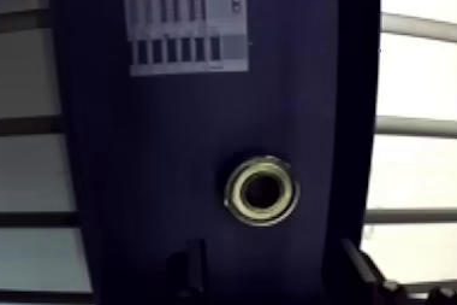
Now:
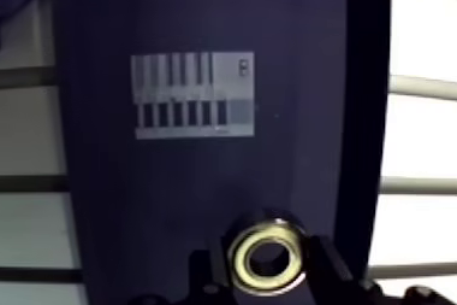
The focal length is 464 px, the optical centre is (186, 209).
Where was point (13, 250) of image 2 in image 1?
[10, 194]
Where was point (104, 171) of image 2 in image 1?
[99, 109]
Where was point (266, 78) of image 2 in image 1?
[258, 15]
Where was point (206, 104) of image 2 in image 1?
[199, 40]
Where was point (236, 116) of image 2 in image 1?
[229, 51]
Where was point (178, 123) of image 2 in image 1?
[172, 59]
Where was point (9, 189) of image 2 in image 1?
[6, 133]
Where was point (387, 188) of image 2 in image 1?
[383, 129]
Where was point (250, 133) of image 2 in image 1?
[244, 68]
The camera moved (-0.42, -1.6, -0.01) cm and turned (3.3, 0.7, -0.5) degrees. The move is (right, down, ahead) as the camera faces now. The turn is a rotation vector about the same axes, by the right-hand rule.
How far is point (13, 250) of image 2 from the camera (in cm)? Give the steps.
Match in image 1: (10, 194)
Lens distortion: too large to triangulate
Estimated depth ≈ 22.1 cm
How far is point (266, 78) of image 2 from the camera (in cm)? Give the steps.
Match in image 1: (258, 15)
Lens distortion: too large to triangulate
Estimated depth ≈ 18.4 cm
